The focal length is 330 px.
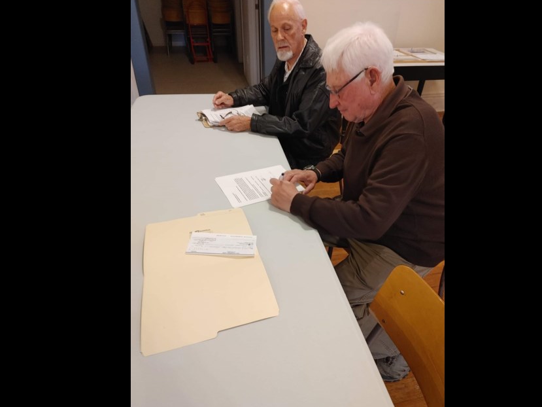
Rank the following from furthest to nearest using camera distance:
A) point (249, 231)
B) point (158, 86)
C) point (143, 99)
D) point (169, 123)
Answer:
1. point (158, 86)
2. point (143, 99)
3. point (169, 123)
4. point (249, 231)

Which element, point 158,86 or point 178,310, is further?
point 158,86

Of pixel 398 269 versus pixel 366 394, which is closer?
pixel 366 394

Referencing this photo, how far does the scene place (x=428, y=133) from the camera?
968 millimetres

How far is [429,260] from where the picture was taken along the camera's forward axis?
1.16 m

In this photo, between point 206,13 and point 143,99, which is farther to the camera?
point 206,13

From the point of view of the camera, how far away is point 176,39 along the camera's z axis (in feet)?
19.6

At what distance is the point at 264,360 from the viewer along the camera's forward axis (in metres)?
0.66

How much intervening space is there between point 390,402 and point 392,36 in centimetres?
353

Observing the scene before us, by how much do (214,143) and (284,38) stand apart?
2.30 feet

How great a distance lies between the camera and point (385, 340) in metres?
1.26

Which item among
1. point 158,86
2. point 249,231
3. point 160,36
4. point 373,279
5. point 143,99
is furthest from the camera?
point 160,36

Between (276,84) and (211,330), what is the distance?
5.05 ft

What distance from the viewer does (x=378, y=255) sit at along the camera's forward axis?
120 centimetres

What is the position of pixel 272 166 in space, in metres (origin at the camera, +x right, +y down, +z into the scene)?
(0.01, -0.15, 1.36)

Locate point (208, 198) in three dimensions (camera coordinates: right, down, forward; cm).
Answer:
(-21, -2, 115)

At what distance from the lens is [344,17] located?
307cm

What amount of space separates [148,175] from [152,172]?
2 cm

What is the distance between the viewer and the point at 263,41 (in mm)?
3067

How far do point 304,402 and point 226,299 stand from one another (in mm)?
282

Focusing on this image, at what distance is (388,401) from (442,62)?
3263 millimetres

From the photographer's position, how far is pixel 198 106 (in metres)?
1.96

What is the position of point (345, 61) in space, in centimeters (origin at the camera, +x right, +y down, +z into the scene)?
(23, -44, 104)
